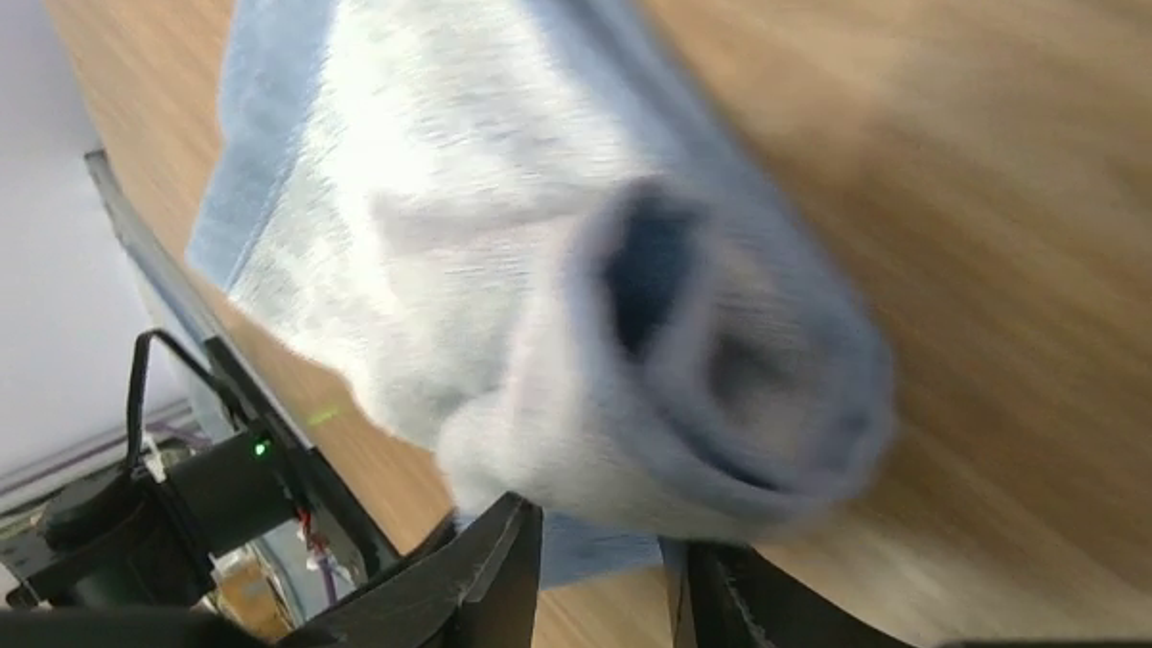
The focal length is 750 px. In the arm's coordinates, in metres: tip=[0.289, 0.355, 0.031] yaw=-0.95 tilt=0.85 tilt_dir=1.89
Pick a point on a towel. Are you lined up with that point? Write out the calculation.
Towel: at (480, 204)
Spot straight below the gripper: (671, 452)
Offset right in the picture ≈ -0.041 m
Offset up in the picture ≈ 0.045 m
Picture right, in the arm's axes = (cos(yaw), sin(yaw)) = (cos(-0.95), sin(-0.95)) = (0.582, -0.813)
Picture up, in the arm's axes = (-sin(yaw), cos(yaw)) = (0.813, 0.582)
Move = offset right × picture right + offset up × picture up = -0.041 × (0.582, -0.813) + 0.045 × (0.813, 0.582) = (0.013, 0.060) m
Target = tip + move = (0.289, 0.355) + (0.013, 0.060) = (0.302, 0.415) m
Length of the move = √(0.013² + 0.060²) = 0.061 m
Lined up (within 0.02 m)? 0.061 ≥ 0.02, so no
